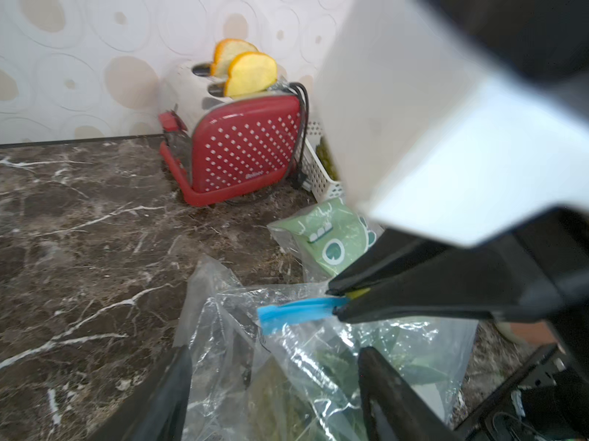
Q1. Estimate the straight-line distance from the gripper tips to the blue zip strip.
(A) 4.0cm (B) 6.5cm (C) 10.3cm (D) 2.5cm
A1. A

Q2. How much distance separates the camera from the red toaster?
(A) 42.4cm (B) 24.6cm (C) 14.3cm
A2. A

Q3. which way to nudge the arm for the red toaster, left or right
(A) right (B) left
A3. B

